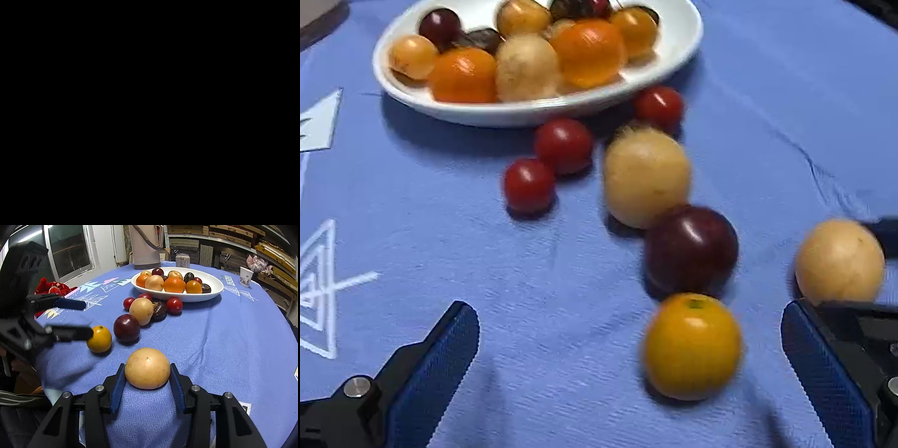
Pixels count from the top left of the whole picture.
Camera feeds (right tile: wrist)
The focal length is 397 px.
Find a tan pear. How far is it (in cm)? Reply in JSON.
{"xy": [646, 176], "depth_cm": 16.5}
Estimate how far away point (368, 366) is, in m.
0.133
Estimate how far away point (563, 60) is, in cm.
22.9
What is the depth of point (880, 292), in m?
0.163
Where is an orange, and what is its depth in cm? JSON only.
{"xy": [692, 347], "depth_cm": 11.8}
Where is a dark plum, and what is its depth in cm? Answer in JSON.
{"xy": [691, 251], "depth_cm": 14.6}
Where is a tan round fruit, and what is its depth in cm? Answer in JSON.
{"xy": [840, 260], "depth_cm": 14.6}
